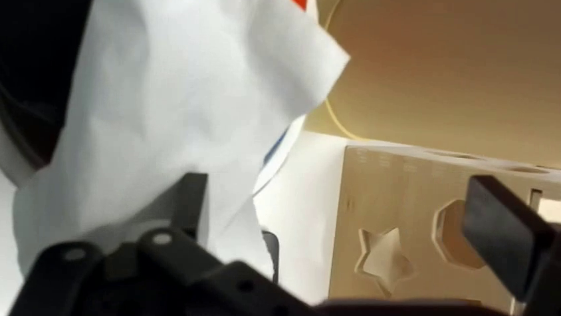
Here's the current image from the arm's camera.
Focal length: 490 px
<question>How far into the scene is the surface at (528, 75), counting from the camera?</question>
<answer>19.0 cm</answer>
<question>As seen in the photo, which lies farther from the camera: the white tissue located at (188, 76) or the surface at (496, 148)?</question>
<answer>The surface at (496, 148)</answer>
<question>How far is the surface at (528, 75) away from the white tissue located at (188, 76)?</question>
<answer>13.1 cm</answer>
<question>Need to know the nearer one: the surface at (106, 257) or the surface at (324, 198).</question>
<answer>The surface at (106, 257)</answer>
<question>Assess if the surface at (500, 295) is at a larger distance from the camera than the surface at (512, 102). True or false?</question>
<answer>True</answer>
